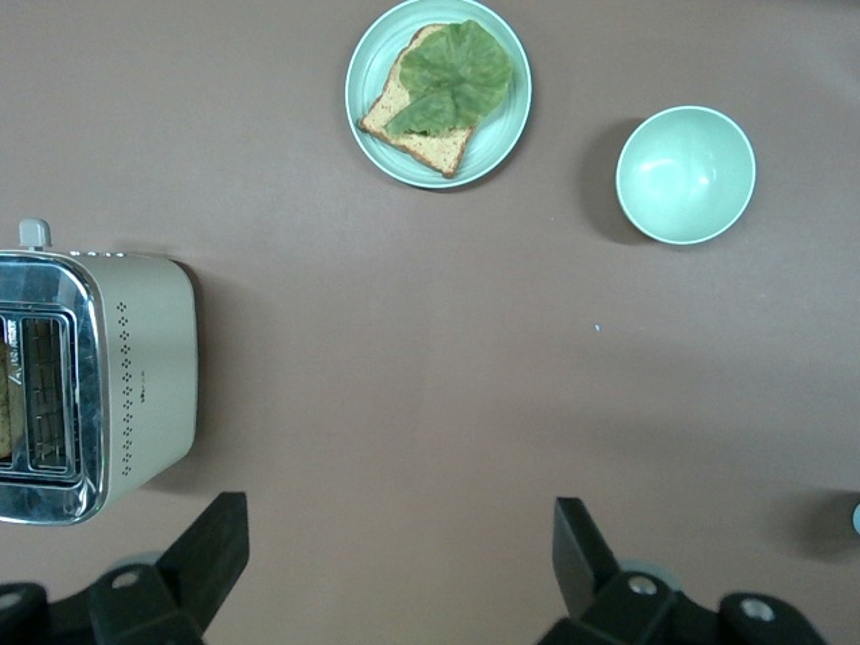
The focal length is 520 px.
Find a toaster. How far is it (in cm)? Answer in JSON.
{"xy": [97, 325], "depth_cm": 45.3}
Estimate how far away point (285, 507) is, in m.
0.645
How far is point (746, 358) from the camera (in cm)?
58.3
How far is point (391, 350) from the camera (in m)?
0.612
